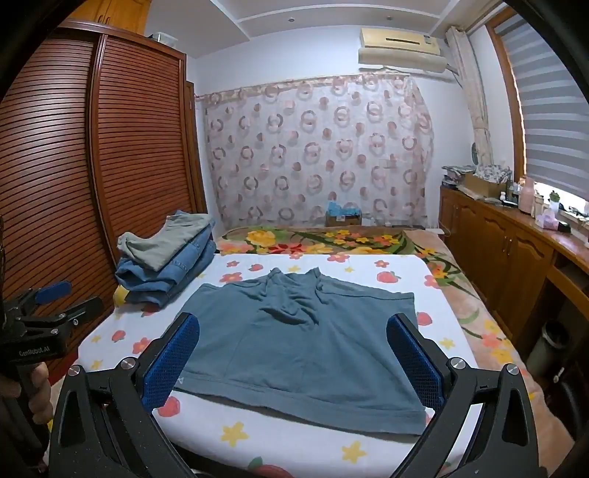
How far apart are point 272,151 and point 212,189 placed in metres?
0.78

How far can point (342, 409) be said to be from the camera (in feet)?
0.62

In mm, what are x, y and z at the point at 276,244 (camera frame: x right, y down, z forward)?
(-99, -56, 1363)

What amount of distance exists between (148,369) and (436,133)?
94.74 inches

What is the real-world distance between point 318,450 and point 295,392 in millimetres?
73

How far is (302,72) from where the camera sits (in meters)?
1.69

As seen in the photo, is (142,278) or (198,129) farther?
(198,129)

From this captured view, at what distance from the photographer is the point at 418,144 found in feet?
5.62

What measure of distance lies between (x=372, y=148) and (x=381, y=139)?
0.13 meters

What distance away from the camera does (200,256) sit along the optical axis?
539 mm

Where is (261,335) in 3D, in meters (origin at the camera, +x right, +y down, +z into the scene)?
(-0.044, 0.115, 0.310)

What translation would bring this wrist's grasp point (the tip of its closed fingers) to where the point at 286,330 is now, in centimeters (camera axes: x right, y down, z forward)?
(-1.0, 7.2, 18.5)

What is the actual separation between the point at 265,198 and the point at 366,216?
999mm

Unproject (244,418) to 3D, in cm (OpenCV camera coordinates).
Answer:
(-5.1, 17.4, 19.4)

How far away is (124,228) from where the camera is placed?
827mm

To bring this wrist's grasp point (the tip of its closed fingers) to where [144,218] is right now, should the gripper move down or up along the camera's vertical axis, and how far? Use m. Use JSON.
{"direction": "up", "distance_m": 0.208}

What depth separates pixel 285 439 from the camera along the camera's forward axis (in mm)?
168

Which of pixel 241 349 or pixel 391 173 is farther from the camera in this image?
pixel 391 173

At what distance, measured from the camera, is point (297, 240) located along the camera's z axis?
139.7cm

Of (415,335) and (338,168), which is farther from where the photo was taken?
(338,168)

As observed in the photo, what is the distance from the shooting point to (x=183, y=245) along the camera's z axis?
480 mm

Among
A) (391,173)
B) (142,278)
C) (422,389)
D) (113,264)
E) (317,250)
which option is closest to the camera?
(422,389)

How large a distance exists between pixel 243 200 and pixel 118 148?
5.251 ft

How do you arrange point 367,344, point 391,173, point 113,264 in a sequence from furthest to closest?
point 391,173
point 113,264
point 367,344

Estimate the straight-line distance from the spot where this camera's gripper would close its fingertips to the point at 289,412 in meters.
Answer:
0.14

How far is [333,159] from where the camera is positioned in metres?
1.97

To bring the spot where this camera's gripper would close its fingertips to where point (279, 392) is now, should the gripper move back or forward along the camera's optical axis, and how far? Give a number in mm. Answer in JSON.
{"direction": "forward", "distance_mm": 89}
